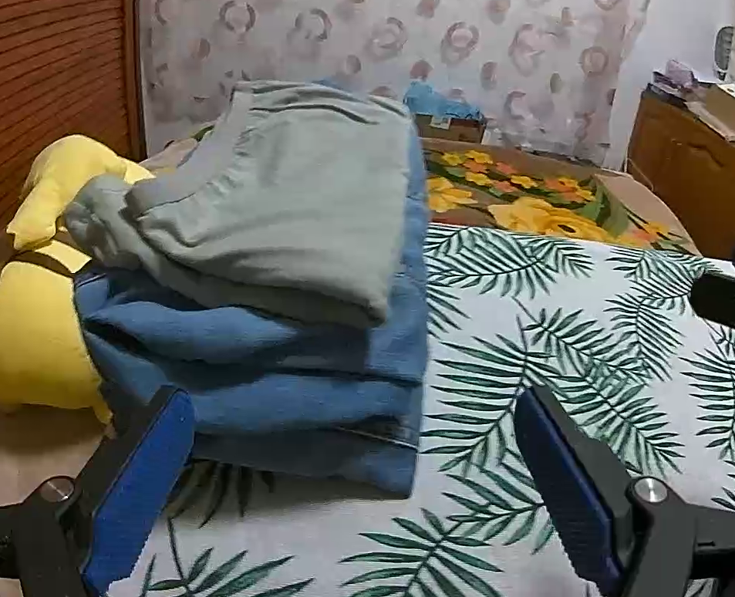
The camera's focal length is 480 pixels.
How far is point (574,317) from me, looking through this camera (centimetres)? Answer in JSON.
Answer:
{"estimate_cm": 34.6}
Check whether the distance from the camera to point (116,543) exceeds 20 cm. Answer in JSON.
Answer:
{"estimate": false}
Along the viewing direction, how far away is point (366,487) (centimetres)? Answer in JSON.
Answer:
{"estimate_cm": 22.0}
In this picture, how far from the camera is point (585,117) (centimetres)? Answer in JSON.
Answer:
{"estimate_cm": 195.0}
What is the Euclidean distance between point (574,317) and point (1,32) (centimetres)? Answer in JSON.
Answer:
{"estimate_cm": 85.3}
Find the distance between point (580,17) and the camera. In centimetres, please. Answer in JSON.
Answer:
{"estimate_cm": 167.4}
